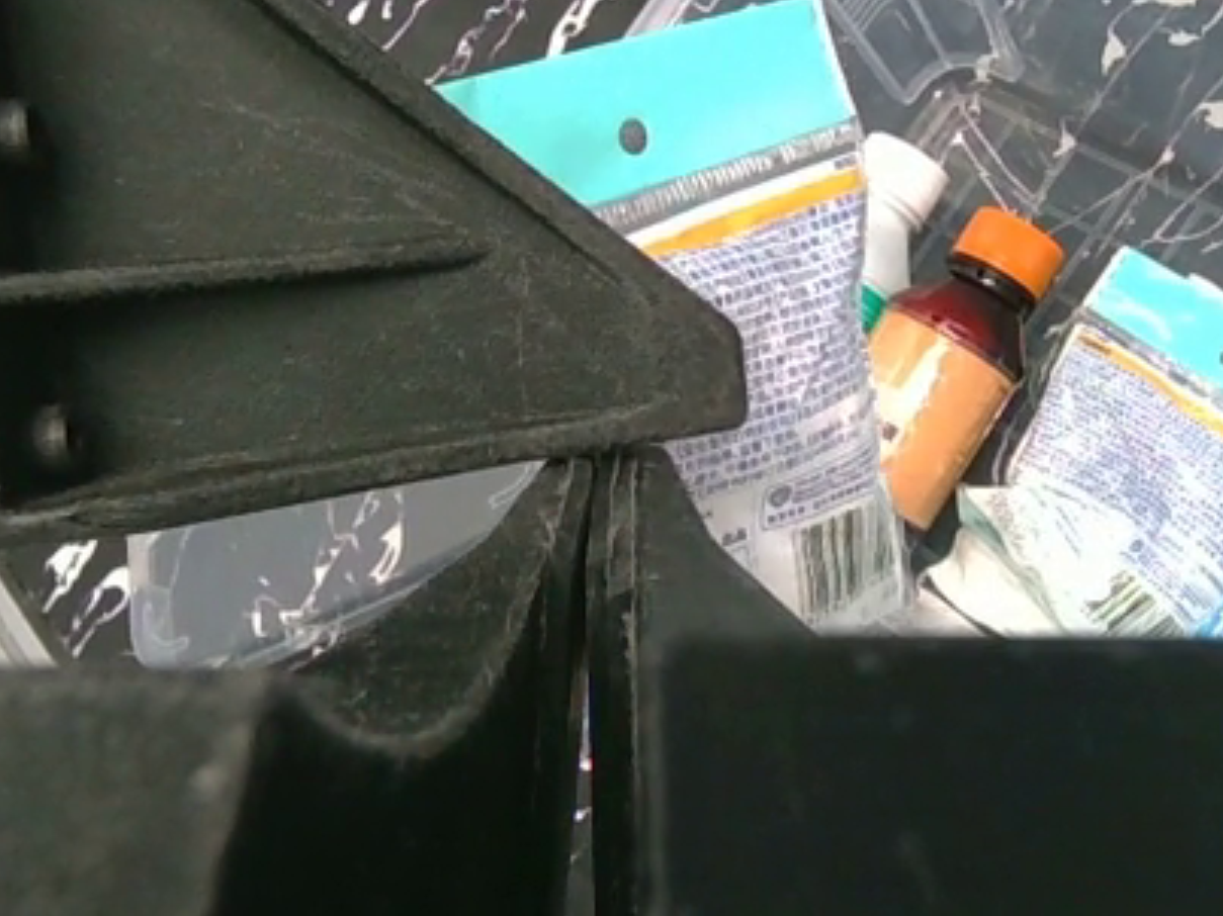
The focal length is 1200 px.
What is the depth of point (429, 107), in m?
0.13
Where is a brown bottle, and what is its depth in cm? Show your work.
Pixel: (948, 344)
Edge pixels: (881, 319), (1010, 398)
Size in the image = sqrt((1010 - 881)^2 + (398 - 319)^2) = 151 px
Actual size ≈ 4.2 cm
Distance from the camera = focal length * actual size / size in the image = 1200 * 4.2 / 151 = 33.4 cm
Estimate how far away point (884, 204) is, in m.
0.36
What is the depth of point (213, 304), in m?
0.12
